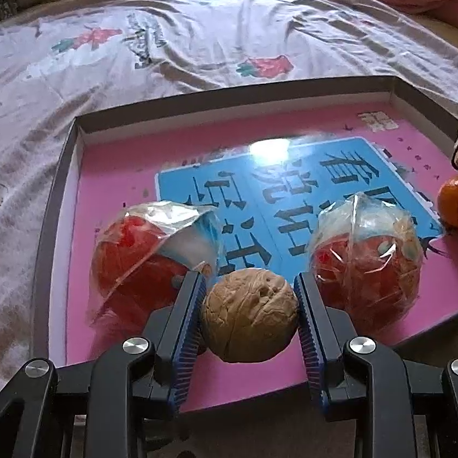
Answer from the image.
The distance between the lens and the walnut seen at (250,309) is 4 in.
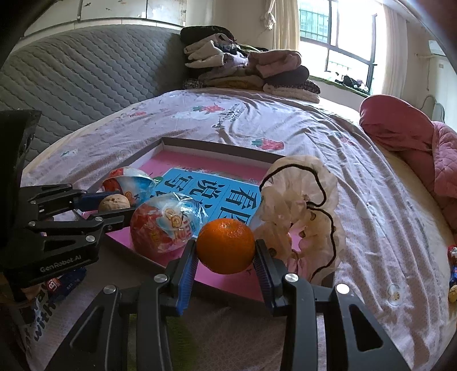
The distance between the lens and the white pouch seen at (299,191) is 4 in.
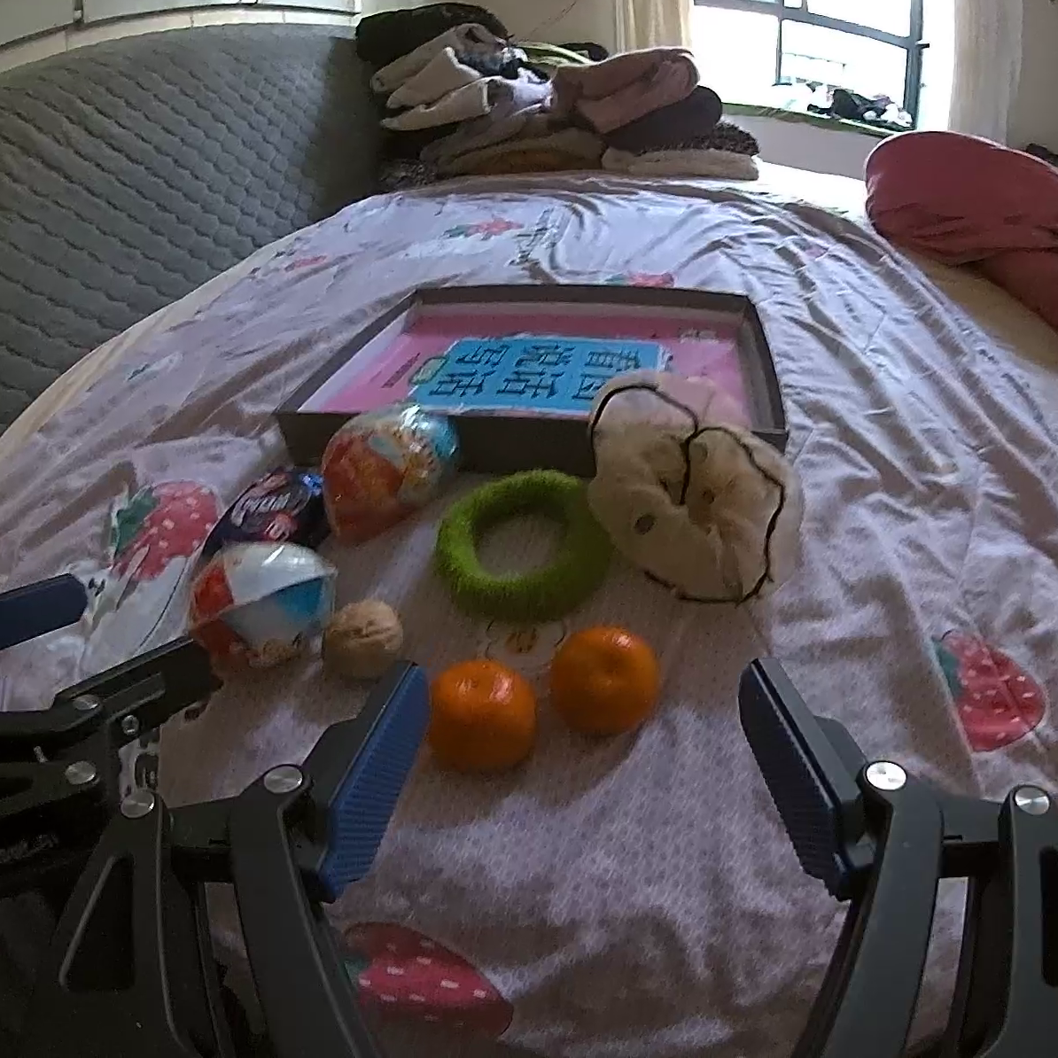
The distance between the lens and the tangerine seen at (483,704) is 7 in.
